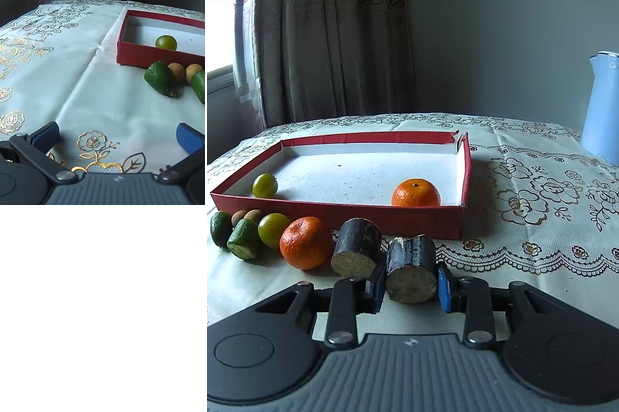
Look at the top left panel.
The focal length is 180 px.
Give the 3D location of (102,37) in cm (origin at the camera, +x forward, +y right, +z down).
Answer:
(31.2, -0.1, -11.9)

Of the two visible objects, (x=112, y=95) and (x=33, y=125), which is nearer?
(x=33, y=125)

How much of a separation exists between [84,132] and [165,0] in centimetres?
128.4

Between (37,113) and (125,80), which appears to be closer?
(37,113)

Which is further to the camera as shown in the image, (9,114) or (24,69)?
(24,69)

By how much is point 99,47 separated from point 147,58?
0.092 meters

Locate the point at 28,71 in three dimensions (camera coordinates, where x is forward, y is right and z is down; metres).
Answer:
(0.228, -0.102, -0.040)

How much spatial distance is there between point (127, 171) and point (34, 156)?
0.076 metres

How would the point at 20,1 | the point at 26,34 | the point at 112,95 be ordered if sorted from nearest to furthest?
the point at 112,95, the point at 26,34, the point at 20,1

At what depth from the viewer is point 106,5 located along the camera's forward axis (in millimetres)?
499

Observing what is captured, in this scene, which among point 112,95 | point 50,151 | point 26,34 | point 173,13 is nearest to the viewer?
point 50,151

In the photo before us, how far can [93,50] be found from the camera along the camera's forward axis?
10.75 inches

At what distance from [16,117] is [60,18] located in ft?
1.077

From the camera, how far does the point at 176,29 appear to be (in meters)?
0.346

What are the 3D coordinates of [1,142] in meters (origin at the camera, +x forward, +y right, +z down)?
(0.093, -0.061, 0.025)

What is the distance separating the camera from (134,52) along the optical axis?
22.2cm

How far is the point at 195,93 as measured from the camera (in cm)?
19.1

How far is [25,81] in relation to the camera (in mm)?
210

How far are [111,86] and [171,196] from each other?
165 mm

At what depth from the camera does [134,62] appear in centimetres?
23.3

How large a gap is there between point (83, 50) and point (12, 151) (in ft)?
0.708

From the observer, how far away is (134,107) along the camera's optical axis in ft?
0.596

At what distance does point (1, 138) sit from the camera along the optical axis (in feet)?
0.478
